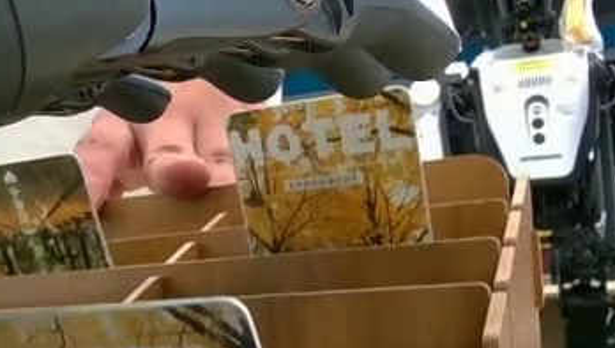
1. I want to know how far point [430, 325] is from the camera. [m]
Estimated at 0.155m.
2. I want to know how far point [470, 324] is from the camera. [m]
Estimated at 0.153m.
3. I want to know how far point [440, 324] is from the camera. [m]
Estimated at 0.155m.
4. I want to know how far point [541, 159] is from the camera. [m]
Estimated at 1.808m.
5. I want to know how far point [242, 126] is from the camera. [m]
Estimated at 0.196m.
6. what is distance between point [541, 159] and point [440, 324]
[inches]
About 68.1in apart.
